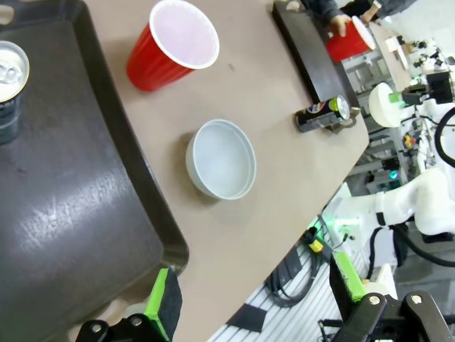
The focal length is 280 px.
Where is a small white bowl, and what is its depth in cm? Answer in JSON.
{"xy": [221, 165], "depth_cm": 43.4}
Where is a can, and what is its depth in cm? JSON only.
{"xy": [330, 112], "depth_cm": 54.2}
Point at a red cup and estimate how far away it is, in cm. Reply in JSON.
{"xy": [178, 44], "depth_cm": 34.8}
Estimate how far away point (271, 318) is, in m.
0.751
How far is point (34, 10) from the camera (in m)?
0.259
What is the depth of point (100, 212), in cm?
31.0
